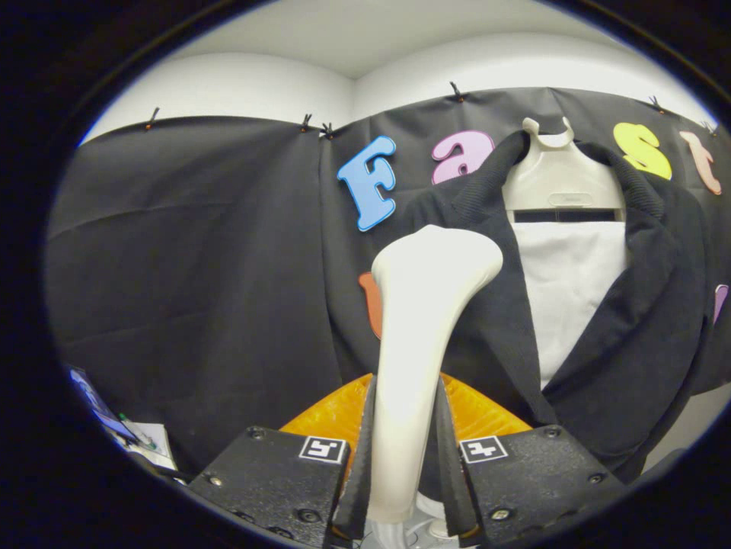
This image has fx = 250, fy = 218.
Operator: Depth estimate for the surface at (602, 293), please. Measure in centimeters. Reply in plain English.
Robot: The surface at (602, 293) sits 13.8 centimeters from the camera.
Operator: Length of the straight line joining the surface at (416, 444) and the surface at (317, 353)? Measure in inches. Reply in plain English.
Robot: The vector from the surface at (416, 444) to the surface at (317, 353) has a length of 31.2 inches.
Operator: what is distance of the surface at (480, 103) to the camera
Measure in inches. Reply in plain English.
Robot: The surface at (480, 103) lies at roughly 21.5 inches from the camera.
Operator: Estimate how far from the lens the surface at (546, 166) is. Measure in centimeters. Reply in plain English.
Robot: The distance between the lens and the surface at (546, 166) is 17.9 centimeters.
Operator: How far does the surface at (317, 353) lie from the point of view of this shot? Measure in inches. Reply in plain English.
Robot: Relative to the camera, the surface at (317, 353) sits at a depth of 32.6 inches.
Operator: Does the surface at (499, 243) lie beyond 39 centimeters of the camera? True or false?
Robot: false
